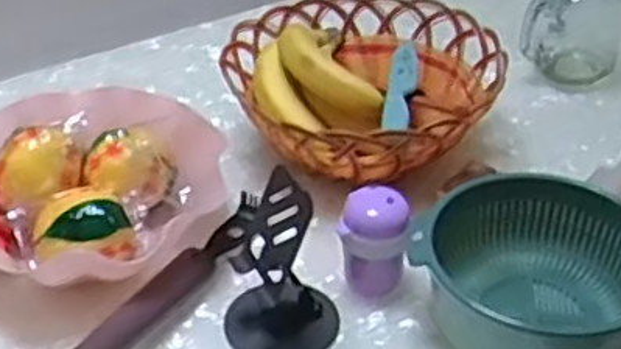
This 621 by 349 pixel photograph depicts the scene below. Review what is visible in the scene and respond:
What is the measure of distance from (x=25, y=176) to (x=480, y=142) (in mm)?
397

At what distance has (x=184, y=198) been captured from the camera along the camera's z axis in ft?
2.421

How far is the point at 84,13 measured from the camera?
2518mm

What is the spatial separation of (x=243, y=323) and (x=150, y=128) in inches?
7.01

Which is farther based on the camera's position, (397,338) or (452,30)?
(452,30)

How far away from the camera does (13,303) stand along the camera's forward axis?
0.717m

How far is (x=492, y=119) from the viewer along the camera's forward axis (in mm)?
888

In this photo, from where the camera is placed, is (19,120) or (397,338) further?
(19,120)

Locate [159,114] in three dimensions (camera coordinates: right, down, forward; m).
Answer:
(-0.121, -0.048, 0.738)

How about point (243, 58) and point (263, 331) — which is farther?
point (243, 58)

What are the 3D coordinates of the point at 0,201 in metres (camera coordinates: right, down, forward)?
(-0.238, 0.021, 0.716)

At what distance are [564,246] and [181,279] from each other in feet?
0.941

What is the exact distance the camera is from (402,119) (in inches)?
29.34

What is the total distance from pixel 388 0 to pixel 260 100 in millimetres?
179

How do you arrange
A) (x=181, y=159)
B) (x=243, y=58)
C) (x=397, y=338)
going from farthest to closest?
(x=243, y=58), (x=181, y=159), (x=397, y=338)

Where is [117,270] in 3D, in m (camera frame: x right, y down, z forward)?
(-0.137, 0.068, 0.659)

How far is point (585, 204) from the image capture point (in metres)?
0.676

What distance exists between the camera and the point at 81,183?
723 millimetres

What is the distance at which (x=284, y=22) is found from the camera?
2.830 ft

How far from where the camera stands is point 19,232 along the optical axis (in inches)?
27.56

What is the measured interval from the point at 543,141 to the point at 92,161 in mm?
419

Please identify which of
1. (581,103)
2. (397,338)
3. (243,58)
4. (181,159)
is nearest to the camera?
(397,338)

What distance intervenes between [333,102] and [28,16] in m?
1.820
